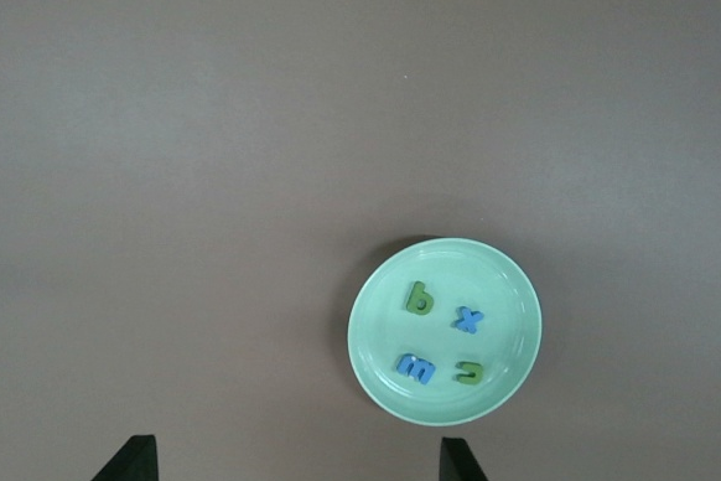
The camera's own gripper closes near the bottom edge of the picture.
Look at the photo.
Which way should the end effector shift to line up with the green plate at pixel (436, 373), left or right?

right

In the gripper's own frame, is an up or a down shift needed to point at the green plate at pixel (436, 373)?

down

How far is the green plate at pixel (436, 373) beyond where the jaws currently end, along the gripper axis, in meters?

0.353 m

